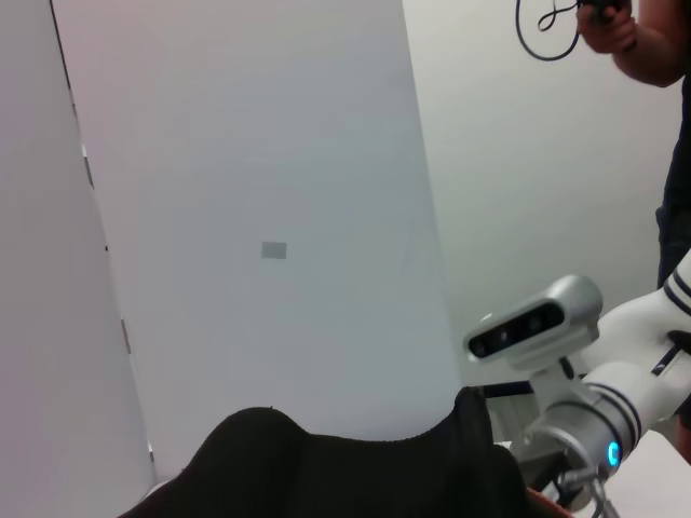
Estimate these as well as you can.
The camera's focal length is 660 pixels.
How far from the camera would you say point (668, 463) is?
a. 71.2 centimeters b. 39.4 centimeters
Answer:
a. 71.2 centimeters
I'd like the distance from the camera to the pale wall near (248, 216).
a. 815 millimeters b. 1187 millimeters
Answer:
a. 815 millimeters
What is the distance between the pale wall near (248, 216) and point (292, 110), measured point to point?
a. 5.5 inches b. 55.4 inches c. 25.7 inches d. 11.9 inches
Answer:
a. 5.5 inches
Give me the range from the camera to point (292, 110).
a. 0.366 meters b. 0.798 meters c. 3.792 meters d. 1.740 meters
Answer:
b. 0.798 meters
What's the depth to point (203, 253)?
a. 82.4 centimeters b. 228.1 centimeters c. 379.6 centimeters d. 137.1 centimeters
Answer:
a. 82.4 centimeters
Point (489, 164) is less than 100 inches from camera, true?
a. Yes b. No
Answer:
a. Yes
